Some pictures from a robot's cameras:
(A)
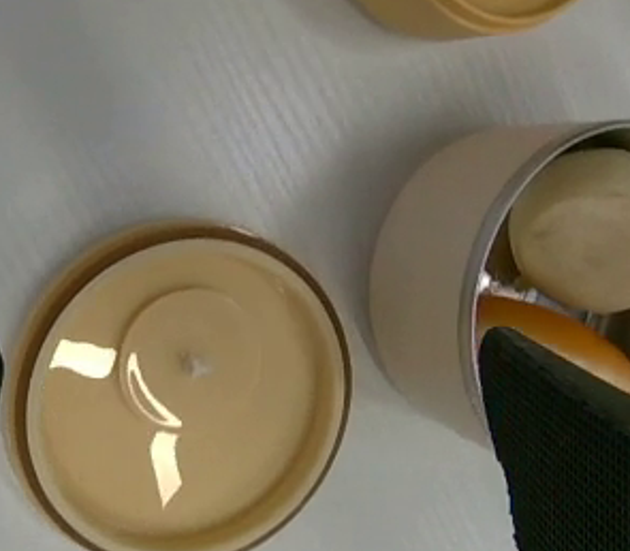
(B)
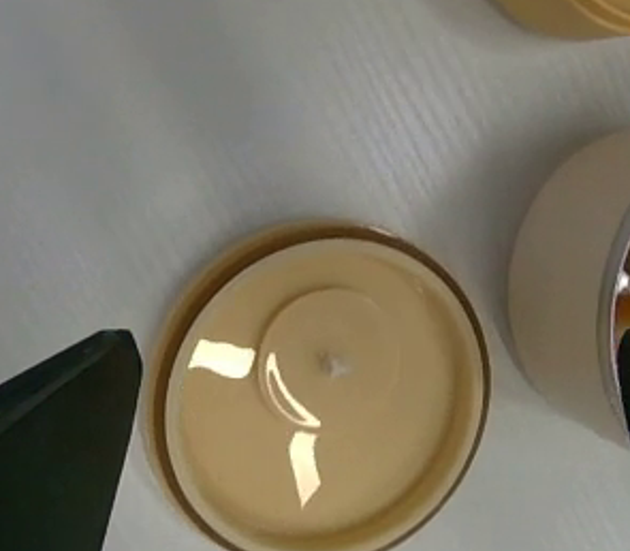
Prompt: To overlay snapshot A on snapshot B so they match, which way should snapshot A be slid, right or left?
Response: right

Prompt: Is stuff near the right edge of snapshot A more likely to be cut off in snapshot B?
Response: yes

